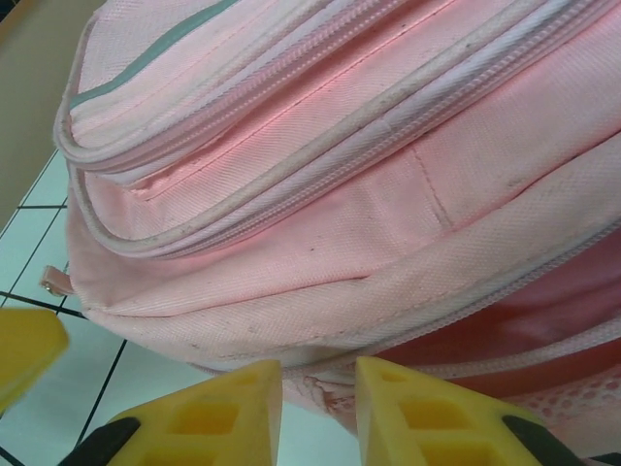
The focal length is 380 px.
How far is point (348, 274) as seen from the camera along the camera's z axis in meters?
0.101

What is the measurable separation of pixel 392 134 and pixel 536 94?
3.5 centimetres

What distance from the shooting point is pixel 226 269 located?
0.382ft

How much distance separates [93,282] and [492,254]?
0.131 m

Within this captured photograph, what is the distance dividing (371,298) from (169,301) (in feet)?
0.211

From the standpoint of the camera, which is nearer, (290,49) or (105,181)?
(290,49)

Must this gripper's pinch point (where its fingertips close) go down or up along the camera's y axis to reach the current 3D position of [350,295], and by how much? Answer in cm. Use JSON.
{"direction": "up", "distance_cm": 2.0}

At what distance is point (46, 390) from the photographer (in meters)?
0.273

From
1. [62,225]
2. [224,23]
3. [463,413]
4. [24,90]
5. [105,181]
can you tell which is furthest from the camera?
[24,90]

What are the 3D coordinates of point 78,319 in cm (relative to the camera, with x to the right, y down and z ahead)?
(-18.0, 6.4, 29.6)

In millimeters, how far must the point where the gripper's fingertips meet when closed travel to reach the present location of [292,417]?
100

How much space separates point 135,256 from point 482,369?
0.117 metres

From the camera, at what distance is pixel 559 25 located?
0.088 m

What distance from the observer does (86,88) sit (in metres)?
0.164

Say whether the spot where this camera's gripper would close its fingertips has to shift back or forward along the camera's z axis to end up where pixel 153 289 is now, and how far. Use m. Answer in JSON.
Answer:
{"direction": "forward", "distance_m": 0.031}

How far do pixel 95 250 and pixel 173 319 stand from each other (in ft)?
0.188

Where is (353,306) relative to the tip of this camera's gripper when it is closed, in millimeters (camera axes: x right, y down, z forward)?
(9, -17, 3)

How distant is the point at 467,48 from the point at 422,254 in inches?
2.02

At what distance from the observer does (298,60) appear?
0.109 m

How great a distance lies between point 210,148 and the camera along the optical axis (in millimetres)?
129

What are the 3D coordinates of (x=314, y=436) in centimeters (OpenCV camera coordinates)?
(0.2, 8.9, 17.0)

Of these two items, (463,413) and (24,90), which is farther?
(24,90)

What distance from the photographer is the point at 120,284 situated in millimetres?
135

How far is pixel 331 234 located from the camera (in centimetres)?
10.8

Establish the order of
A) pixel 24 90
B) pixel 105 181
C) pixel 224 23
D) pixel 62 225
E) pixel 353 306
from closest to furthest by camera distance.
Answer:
pixel 353 306 → pixel 224 23 → pixel 105 181 → pixel 62 225 → pixel 24 90

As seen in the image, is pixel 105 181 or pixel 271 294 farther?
pixel 105 181

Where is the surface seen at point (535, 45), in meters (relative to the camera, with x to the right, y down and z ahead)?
(0.054, -0.046, 0.090)
